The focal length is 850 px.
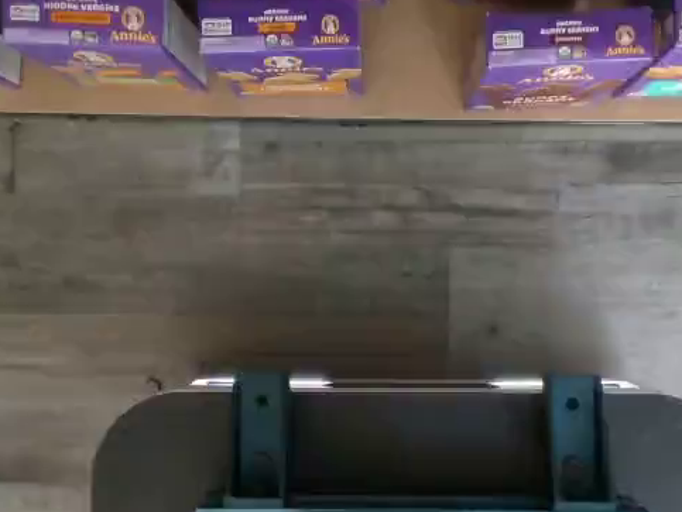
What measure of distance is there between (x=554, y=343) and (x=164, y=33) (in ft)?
1.861

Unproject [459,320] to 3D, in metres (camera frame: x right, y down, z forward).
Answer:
(0.142, 0.078, 1.013)

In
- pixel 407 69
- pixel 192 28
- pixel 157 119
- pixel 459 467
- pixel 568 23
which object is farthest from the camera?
pixel 157 119

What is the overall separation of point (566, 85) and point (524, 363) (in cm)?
35.2

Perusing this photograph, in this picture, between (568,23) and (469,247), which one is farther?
(469,247)

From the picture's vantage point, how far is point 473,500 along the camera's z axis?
1.973 ft

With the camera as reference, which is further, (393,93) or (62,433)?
(62,433)

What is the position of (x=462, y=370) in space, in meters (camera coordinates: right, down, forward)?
(0.145, 0.137, 1.013)

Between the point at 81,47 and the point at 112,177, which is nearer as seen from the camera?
the point at 81,47

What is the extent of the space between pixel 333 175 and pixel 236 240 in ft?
0.464

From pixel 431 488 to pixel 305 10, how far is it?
0.410 m

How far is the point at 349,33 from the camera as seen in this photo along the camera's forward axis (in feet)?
2.406

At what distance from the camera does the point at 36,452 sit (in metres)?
1.043

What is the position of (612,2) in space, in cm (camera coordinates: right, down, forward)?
(29.8, -27.9, 94.0)

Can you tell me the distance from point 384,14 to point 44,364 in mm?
578

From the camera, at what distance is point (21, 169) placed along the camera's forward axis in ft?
3.418

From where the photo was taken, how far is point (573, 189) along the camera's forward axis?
39.51 inches

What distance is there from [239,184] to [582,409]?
0.543 meters

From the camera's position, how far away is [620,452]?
638 mm

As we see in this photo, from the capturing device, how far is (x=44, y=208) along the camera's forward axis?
104.1cm

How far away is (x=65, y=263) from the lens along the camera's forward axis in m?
1.040

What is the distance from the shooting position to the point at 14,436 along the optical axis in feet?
3.429

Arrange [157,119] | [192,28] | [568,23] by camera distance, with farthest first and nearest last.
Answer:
[157,119] → [192,28] → [568,23]
